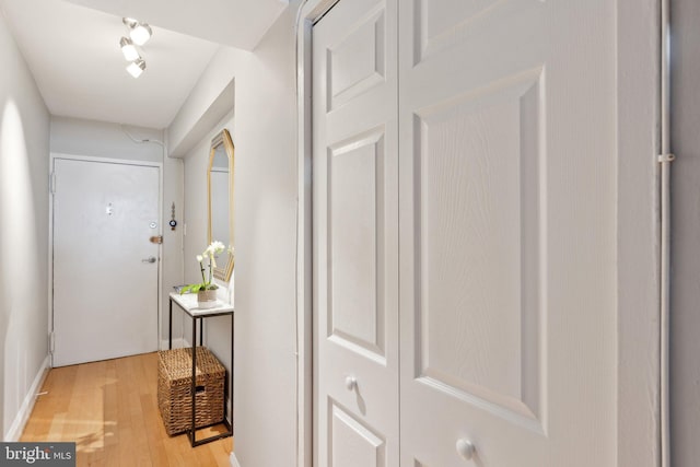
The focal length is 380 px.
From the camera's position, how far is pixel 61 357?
3758mm

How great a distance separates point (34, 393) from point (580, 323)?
382 centimetres

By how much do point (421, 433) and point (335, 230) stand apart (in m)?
0.61

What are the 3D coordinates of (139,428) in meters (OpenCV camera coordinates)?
(-1.41, 1.30, 2.55)

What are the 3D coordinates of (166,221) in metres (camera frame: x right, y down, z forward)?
(-2.03, -0.13, 4.24)

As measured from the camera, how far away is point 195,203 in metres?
3.80

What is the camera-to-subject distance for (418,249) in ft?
2.90

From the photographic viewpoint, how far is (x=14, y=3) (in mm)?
2002

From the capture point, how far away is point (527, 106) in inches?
25.6

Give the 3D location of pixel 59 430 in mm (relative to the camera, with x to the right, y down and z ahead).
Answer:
(-1933, 1311, 2543)

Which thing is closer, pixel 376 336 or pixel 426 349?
pixel 426 349

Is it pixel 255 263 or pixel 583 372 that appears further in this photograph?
pixel 255 263

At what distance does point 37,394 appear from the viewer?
119 inches

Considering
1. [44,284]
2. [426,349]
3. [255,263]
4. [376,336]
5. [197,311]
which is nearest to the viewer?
[426,349]

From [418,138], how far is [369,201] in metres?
0.24

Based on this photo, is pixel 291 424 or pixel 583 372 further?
pixel 291 424

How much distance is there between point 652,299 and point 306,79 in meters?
1.19

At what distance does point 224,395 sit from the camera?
2637mm

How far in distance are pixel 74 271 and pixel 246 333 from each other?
296cm

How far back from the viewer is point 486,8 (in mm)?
715

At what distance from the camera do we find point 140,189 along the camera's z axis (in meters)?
4.12

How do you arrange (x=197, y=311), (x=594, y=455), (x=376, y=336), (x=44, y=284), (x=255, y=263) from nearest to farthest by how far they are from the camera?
(x=594, y=455) < (x=376, y=336) < (x=255, y=263) < (x=197, y=311) < (x=44, y=284)

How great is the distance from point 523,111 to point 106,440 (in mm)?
2952
